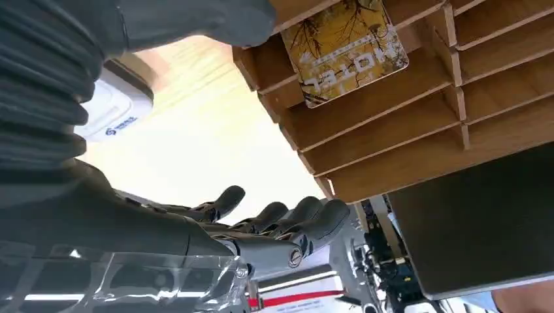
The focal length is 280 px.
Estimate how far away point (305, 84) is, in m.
0.16
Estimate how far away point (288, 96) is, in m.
0.20
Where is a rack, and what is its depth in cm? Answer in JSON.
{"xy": [418, 111], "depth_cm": 19.5}
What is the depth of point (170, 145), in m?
0.35
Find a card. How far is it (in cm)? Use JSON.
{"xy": [344, 49], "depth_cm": 15.3}
